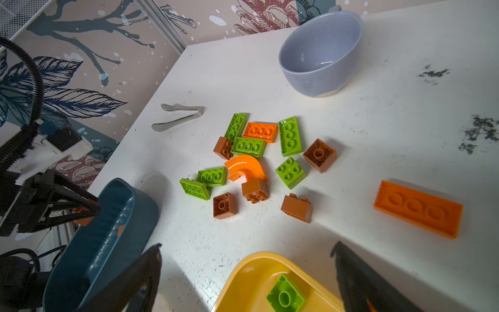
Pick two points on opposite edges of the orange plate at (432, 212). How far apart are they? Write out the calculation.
True size ≈ 3.3 cm
Edges: (414, 224), (424, 193)
Size in pixels = √((424 - 414)² + (224 - 193)²) = 33 px
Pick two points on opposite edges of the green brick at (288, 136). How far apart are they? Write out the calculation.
True size ≈ 3.0 cm
Edges: (280, 138), (298, 134)
Size in pixels = √((298 - 280)² + (138 - 134)²) = 18 px
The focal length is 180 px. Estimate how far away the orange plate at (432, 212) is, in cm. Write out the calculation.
Depth = focal length × true size / size in pixels = 180 × 3.3 / 33 = 18.0 cm
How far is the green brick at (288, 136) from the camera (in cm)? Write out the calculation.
Depth = focal length × true size / size in pixels = 180 × 3.0 / 18 = 30.0 cm
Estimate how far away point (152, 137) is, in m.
0.539
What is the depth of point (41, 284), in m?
0.366
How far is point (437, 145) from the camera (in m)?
0.203
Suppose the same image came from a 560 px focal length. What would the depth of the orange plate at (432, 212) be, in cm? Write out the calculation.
Depth = focal length × true size / size in pixels = 560 × 3.3 / 33 = 56.0 cm
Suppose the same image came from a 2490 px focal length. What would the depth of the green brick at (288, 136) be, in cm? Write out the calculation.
Depth = focal length × true size / size in pixels = 2490 × 3.0 / 18 = 415.0 cm
